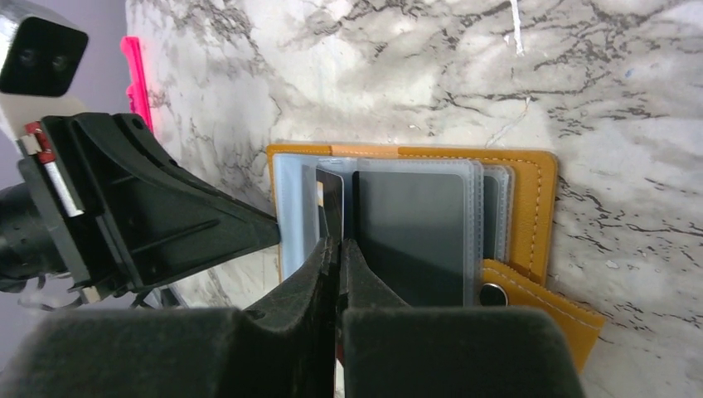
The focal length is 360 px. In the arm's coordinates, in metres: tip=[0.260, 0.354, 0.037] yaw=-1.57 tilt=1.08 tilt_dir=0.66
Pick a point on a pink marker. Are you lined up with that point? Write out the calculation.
Pink marker: at (138, 95)
Where the gripper would land if it went straight down: (371, 240)
Offset right in the picture ≈ -0.385 m
Offset up in the picture ≈ 0.119 m
Picture right, in the arm's axes = (cos(yaw), sin(yaw)) = (cos(-1.57), sin(-1.57)) = (0.001, -1.000)
Picture up, in the arm's axes = (-sin(yaw), cos(yaw)) = (1.000, 0.001)
Move = offset right · picture right + offset up · picture up = -0.385 · (0.001, -1.000) + 0.119 · (1.000, 0.001) = (0.119, 0.385) m
New position = tip + move = (0.260, 0.354) + (0.119, 0.385) = (0.379, 0.739) m
Distance to move = √(0.119² + 0.385²) = 0.403 m
Lined up (within 0.02 m)? 0.403 ≥ 0.02, so no
